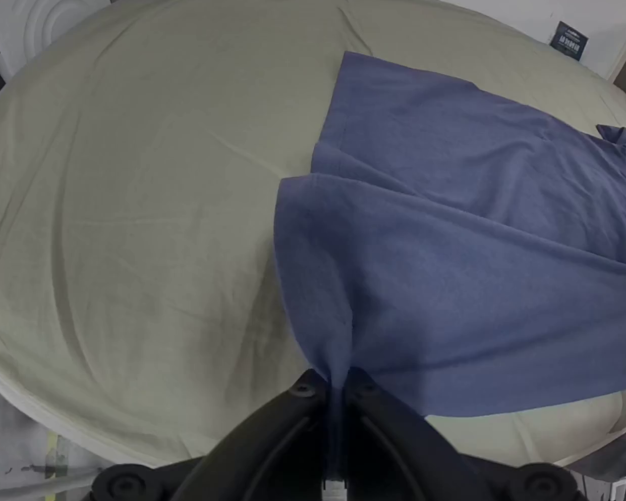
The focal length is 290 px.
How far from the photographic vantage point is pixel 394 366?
0.425ft

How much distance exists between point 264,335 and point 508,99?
1.296 feet

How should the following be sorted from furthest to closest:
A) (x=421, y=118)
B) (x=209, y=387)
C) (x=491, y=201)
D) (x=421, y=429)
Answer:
1. (x=421, y=118)
2. (x=491, y=201)
3. (x=209, y=387)
4. (x=421, y=429)

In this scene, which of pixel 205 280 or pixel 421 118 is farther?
pixel 421 118

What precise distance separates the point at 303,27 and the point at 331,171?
0.322 m

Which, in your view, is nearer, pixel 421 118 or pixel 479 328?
pixel 479 328

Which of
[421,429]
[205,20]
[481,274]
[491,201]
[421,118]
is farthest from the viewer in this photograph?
[205,20]

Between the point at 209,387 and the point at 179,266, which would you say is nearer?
the point at 209,387

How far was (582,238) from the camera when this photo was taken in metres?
0.172

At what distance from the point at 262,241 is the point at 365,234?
6.5cm

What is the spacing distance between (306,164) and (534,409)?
0.776ft

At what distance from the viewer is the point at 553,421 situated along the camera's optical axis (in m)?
0.123

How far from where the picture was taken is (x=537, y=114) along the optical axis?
268 millimetres

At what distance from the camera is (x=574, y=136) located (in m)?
0.254

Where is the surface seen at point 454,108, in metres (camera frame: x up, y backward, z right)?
(0.150, -0.254, 0.148)

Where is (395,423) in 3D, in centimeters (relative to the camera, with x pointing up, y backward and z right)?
(-4.9, -6.9, 2.2)

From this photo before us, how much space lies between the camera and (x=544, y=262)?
0.525 feet

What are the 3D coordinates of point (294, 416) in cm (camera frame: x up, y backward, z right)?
(-4.9, -7.6, -0.6)

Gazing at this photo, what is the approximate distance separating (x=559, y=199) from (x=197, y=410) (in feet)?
1.052

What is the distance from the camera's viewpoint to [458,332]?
141 millimetres

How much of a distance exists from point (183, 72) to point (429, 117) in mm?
286

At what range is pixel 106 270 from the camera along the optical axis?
0.164 m

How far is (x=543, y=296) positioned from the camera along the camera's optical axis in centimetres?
15.0
